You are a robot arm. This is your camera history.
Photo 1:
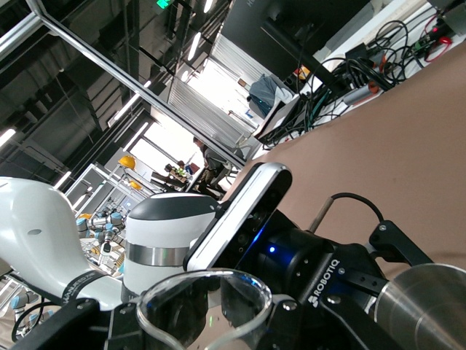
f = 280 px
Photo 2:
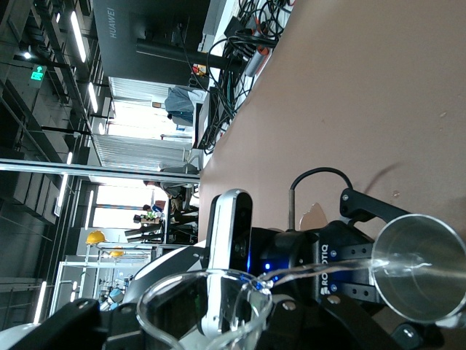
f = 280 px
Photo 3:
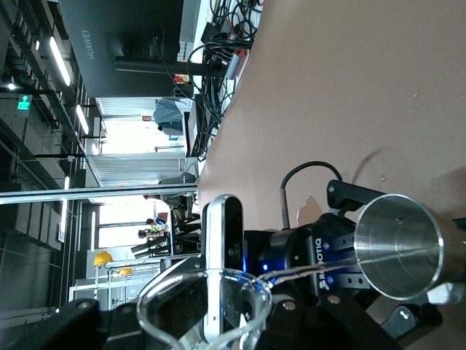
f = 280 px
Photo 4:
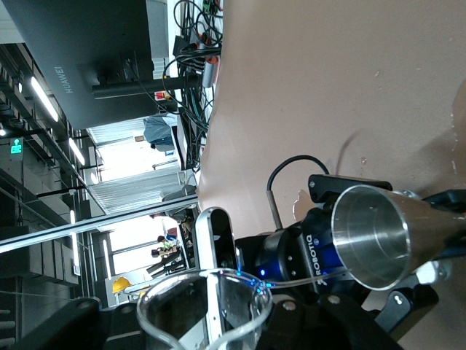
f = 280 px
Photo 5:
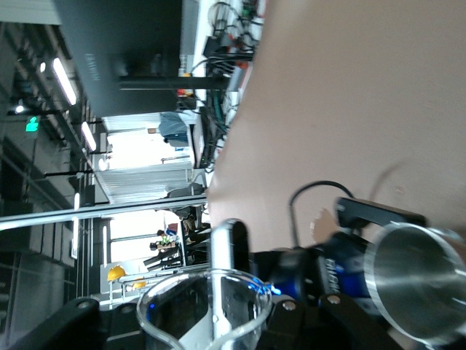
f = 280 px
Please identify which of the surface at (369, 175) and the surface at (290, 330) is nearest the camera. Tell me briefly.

It's the surface at (290, 330).

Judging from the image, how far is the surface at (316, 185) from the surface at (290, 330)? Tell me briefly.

Estimated: 35.9 centimeters.

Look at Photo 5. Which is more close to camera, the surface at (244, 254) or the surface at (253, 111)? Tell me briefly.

The surface at (244, 254), by the look of it.

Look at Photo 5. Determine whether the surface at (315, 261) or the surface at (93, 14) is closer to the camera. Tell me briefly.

Closer: the surface at (315, 261)

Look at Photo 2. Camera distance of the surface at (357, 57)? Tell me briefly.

36.1 centimeters.

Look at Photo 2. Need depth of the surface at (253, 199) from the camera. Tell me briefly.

Looks like 67.9 centimeters.

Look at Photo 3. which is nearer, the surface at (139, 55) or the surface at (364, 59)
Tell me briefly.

The surface at (364, 59), it seems.

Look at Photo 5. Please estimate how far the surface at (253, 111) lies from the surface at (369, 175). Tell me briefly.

Close to 40.2 centimeters.

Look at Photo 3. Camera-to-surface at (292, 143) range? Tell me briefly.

47.2 centimeters, roughly.

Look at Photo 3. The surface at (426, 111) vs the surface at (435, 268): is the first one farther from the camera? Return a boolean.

True

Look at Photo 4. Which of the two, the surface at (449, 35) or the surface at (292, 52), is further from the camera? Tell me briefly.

It's the surface at (292, 52).

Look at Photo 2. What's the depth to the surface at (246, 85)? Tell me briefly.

I'd estimate 84.8 centimeters.

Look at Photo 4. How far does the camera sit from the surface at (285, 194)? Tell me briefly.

The camera is 48.2 centimeters from the surface at (285, 194).

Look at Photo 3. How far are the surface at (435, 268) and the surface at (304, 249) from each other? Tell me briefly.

About 10.6 centimeters apart.

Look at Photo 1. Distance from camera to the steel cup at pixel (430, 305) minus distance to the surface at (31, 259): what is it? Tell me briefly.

I'd say -23.8 centimeters.

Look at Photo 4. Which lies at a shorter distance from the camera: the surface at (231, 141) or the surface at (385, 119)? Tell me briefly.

The surface at (385, 119) is closest.

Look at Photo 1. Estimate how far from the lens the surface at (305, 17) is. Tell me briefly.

I'd say 84.1 centimeters.

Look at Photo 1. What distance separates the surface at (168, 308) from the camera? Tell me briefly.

It's about 11.3 centimeters away.

